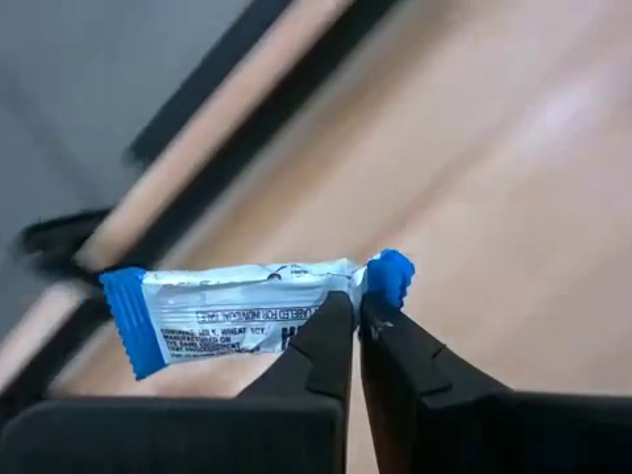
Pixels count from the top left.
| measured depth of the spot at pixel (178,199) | 26.2cm |
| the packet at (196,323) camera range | 11.0cm |
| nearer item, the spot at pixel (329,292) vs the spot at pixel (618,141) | the spot at pixel (329,292) |
